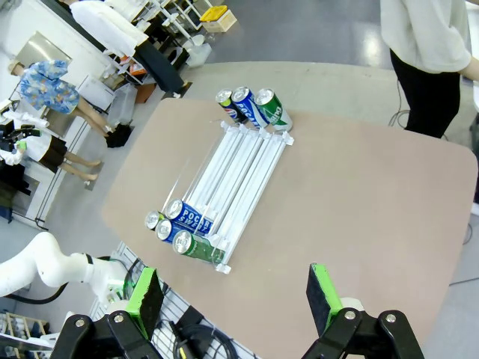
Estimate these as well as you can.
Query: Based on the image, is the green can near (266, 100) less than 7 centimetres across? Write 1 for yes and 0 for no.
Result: 1
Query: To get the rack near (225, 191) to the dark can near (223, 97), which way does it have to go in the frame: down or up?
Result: Up
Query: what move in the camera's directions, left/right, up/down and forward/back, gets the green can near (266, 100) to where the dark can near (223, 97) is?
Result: Left: 10.9 centimetres; up: 4.6 centimetres; forward: 11.4 centimetres
